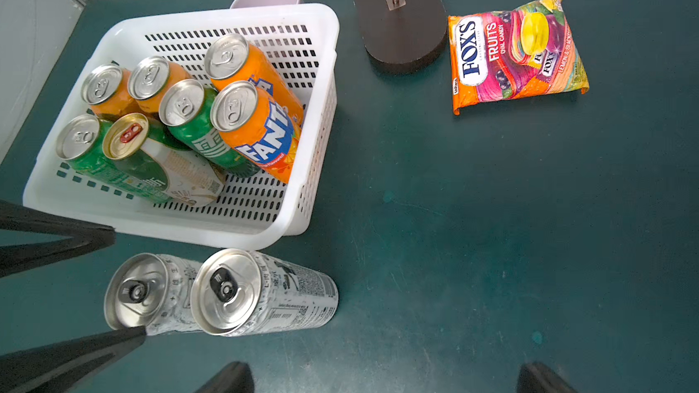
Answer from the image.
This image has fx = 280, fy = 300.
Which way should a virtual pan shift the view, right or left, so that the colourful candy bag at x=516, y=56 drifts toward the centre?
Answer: Right
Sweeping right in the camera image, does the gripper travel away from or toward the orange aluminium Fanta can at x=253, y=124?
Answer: Away from
